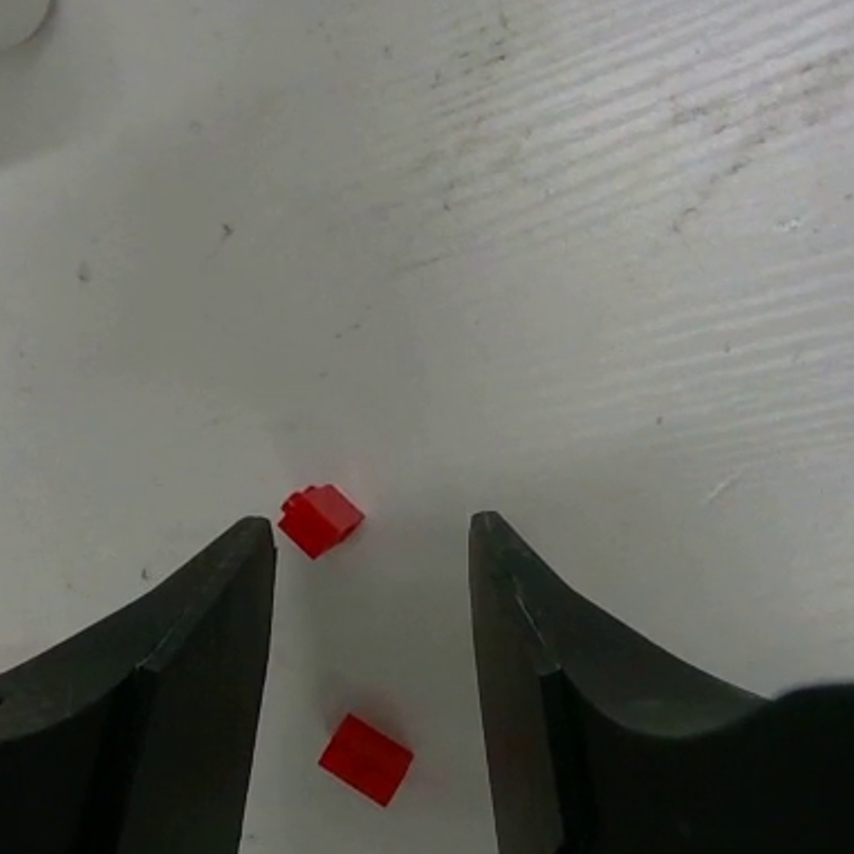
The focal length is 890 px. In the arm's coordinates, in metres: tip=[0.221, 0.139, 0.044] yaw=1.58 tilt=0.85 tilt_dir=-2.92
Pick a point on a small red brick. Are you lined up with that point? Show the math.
Small red brick: pixel (364, 758)
Where the gripper would land, going straight down: (404, 511)
Error right in the picture ≈ -0.007 m
Error up in the picture ≈ -0.048 m
Picture right, in the arm's axes = (cos(yaw), sin(yaw)) = (cos(1.58), sin(1.58)) = (-0.009, 1.000)
Picture up, in the arm's axes = (-sin(yaw), cos(yaw)) = (-1.000, -0.009)
Move = error right × picture right + error up × picture up = -0.007 × (-0.009, 1.000) + (-0.048) × (-1.000, -0.009) = (0.048, -0.007) m
Goal = tip + move = (0.221, 0.139) + (0.048, -0.007) = (0.269, 0.132) m
Distance to move = √(0.048² + (-0.007)²) = 0.049 m
Lined up (within 0.02 m)? 0.049 ≥ 0.02, so no
